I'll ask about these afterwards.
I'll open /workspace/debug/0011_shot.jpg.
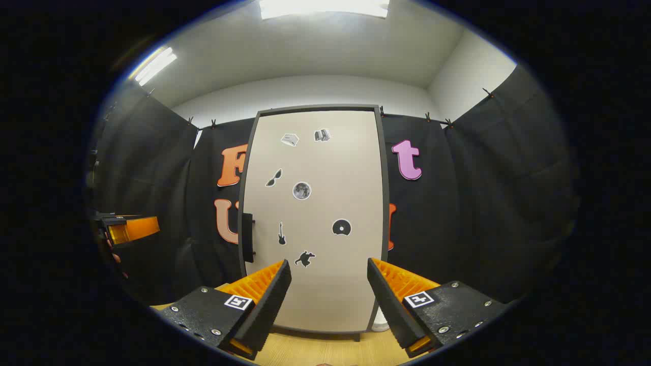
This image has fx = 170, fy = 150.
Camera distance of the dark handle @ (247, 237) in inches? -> 14.3 inches
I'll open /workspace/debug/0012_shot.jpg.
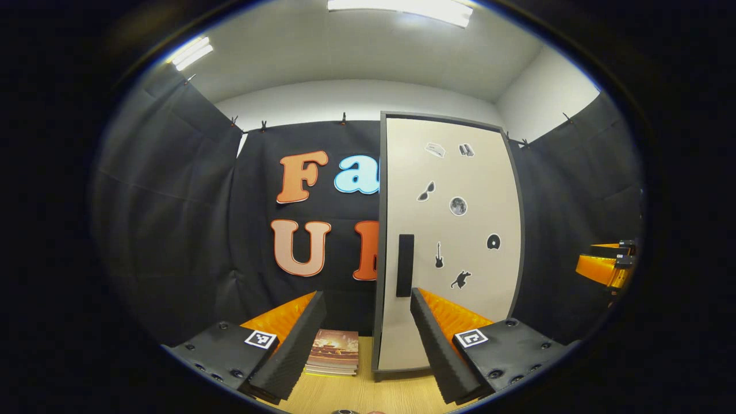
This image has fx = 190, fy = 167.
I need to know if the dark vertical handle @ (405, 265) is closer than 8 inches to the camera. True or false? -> False
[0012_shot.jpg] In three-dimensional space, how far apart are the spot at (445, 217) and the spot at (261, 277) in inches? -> 38.0 inches
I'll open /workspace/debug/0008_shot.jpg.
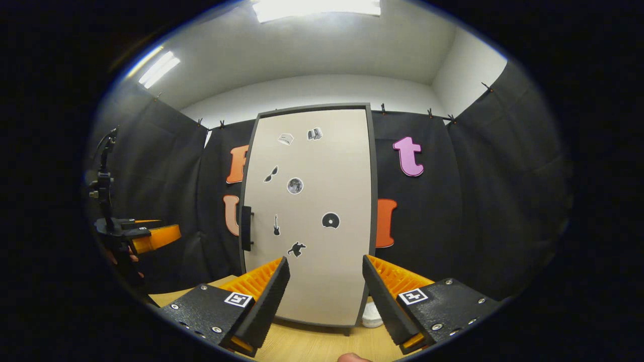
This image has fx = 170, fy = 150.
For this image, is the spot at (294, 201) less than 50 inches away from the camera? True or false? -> True
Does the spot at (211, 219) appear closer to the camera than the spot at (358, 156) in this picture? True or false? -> False
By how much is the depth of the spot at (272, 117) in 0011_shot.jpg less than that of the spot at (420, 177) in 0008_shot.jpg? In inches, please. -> 11.5 inches
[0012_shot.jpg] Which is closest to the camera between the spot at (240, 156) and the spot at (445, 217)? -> The spot at (445, 217)
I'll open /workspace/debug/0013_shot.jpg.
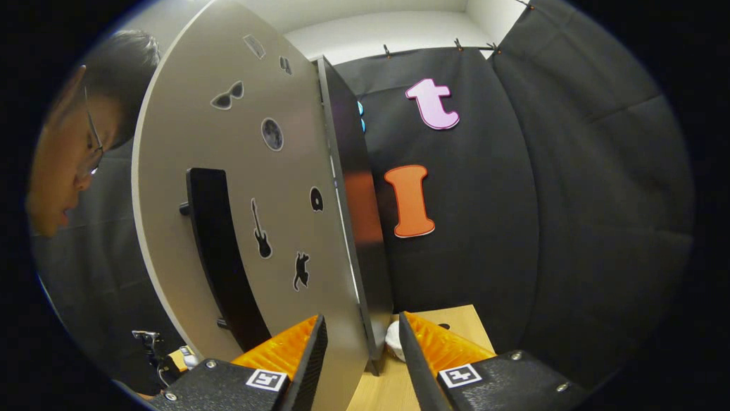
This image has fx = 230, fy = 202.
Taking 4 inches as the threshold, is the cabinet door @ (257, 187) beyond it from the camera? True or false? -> True
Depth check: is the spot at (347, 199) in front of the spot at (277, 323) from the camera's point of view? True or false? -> False
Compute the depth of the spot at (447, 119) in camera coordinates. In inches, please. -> 22.8 inches
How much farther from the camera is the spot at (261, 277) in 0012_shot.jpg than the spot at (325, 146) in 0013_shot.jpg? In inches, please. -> 19.7 inches
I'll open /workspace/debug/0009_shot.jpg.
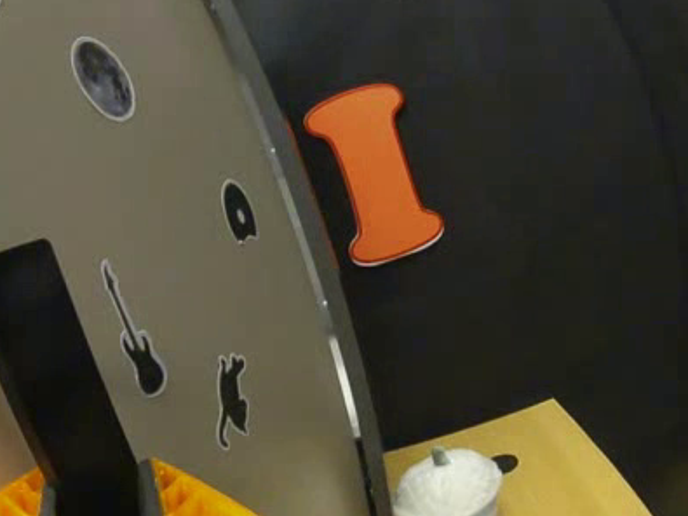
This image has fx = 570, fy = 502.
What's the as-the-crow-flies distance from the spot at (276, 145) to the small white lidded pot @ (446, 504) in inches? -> 14.8 inches
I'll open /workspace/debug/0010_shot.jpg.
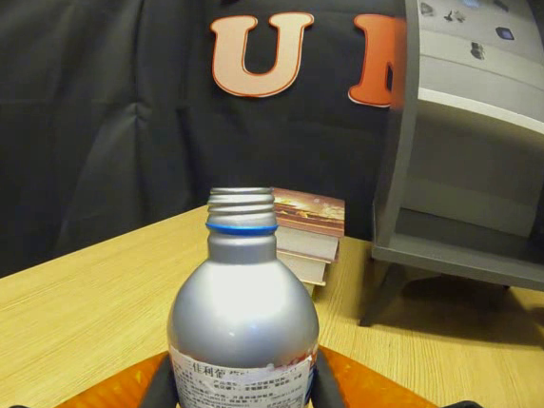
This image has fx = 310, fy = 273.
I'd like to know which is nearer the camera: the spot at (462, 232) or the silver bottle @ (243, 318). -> The silver bottle @ (243, 318)
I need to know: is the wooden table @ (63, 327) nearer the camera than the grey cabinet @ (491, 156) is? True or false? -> True
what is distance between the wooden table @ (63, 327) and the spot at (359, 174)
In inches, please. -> 28.9 inches
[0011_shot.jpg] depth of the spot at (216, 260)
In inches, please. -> 32.3 inches
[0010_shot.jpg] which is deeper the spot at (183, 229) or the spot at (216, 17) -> The spot at (216, 17)
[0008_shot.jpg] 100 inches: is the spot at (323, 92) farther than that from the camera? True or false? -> False
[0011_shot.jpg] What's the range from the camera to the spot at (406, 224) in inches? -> 27.3 inches
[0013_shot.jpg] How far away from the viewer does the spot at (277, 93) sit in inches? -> 8.4 inches
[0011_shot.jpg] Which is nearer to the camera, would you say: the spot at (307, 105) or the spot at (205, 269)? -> The spot at (307, 105)
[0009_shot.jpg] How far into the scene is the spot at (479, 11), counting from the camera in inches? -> 24.5 inches
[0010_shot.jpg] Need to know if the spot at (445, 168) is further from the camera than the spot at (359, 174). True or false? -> False
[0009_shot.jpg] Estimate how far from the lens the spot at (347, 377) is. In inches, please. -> 14.5 inches
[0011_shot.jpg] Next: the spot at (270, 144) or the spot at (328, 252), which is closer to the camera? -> The spot at (328, 252)
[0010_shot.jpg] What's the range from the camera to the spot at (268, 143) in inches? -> 33.0 inches
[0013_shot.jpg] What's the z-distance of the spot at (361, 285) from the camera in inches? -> 13.5 inches
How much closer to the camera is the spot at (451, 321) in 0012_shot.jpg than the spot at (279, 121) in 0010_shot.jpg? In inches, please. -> 28.6 inches
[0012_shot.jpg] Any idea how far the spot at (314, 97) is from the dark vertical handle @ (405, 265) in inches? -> 79.6 inches
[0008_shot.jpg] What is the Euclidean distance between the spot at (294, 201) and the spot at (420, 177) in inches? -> 27.0 inches
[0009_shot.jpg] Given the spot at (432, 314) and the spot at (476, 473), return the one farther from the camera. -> The spot at (432, 314)
